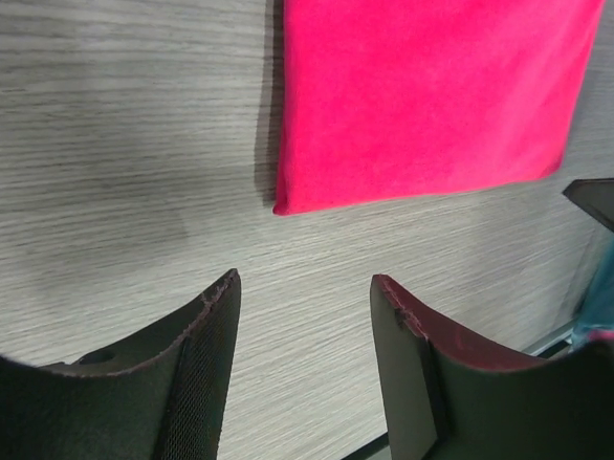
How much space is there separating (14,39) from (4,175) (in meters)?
0.038

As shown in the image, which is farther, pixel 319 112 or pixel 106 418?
pixel 319 112

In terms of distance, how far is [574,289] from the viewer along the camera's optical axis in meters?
0.456

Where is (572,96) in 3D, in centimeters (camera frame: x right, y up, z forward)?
(16.5, 8.3, 24.8)

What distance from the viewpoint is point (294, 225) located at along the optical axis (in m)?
0.189

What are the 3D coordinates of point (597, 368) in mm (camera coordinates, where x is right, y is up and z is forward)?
(26, -12, 36)

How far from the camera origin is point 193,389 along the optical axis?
85 mm

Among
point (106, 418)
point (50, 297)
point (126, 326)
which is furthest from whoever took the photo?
point (126, 326)

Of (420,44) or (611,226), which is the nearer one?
(420,44)

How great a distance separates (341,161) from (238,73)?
5.2 cm

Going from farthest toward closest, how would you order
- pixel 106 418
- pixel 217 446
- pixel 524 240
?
1. pixel 524 240
2. pixel 217 446
3. pixel 106 418

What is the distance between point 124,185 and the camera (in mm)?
140

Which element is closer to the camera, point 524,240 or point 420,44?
point 420,44

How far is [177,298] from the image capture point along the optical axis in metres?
0.170

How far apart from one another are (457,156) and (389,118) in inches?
1.90

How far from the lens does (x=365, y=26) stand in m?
0.157

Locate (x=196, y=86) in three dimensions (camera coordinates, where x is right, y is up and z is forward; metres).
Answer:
(-0.038, 0.049, 0.140)

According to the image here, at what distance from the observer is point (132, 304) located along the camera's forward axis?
0.160 m

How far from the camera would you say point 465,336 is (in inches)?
3.30

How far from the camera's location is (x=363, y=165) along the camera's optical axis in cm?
17.4

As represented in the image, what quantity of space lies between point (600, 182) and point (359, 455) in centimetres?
25.9

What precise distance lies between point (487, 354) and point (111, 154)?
12.3cm

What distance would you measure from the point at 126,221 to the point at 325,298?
0.113m
